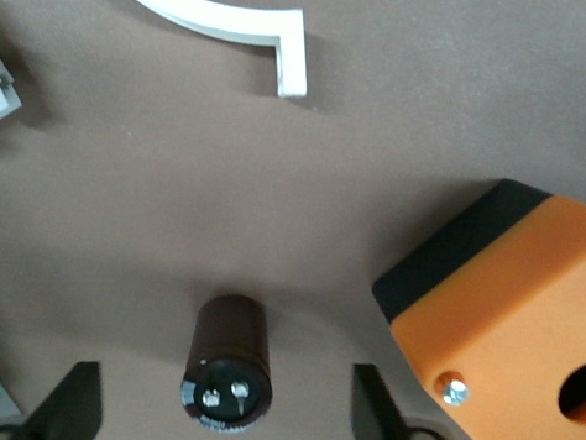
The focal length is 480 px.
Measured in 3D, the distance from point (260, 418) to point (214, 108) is 4.2in.
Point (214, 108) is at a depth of 6.8in.
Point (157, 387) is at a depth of 8.0in.
